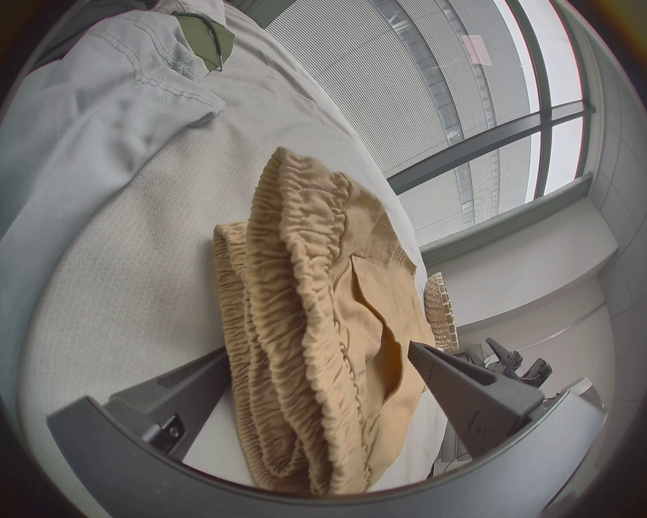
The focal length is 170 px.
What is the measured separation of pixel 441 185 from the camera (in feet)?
3.855

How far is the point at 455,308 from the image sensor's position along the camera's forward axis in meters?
1.535

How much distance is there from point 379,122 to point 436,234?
1.240 meters

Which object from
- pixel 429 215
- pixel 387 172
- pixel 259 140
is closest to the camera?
pixel 259 140

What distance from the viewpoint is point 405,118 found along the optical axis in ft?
2.874

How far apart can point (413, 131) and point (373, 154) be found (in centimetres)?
33.4

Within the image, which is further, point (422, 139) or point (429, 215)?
point (429, 215)

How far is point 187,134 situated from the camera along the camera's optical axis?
0.075 m

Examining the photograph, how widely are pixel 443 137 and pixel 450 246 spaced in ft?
3.516

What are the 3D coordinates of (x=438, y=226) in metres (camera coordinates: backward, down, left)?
(-1.525, -0.336, -1.145)

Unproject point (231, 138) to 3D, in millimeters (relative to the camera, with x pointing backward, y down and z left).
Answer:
(-103, -89, 68)

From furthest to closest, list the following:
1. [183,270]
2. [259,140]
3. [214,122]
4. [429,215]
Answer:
[429,215], [259,140], [214,122], [183,270]

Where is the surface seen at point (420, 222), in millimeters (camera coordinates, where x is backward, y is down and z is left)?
(-1501, -354, -914)

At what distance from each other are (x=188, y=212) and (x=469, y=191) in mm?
1838

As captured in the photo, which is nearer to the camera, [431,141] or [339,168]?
[339,168]

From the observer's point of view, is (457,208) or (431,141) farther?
(457,208)

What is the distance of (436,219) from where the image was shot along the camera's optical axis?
57.30 inches

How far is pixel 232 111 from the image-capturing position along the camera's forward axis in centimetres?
11.0

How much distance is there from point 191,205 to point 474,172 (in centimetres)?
175.5

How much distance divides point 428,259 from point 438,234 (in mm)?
296

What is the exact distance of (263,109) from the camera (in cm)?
14.9

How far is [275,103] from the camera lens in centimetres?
17.7

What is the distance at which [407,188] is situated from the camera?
1218 mm
